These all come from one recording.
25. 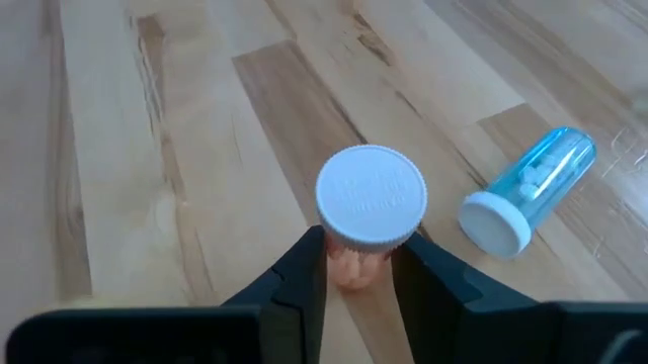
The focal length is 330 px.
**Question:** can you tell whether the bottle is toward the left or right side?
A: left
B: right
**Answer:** B

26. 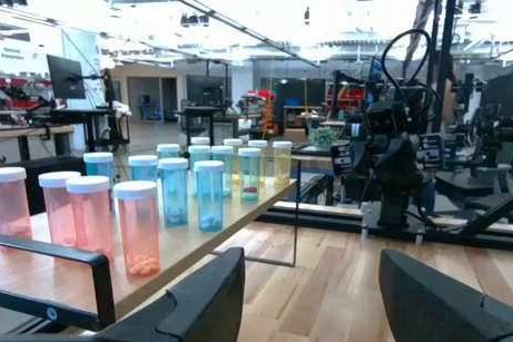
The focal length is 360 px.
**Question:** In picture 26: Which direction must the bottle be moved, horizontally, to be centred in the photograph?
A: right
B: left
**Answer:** A

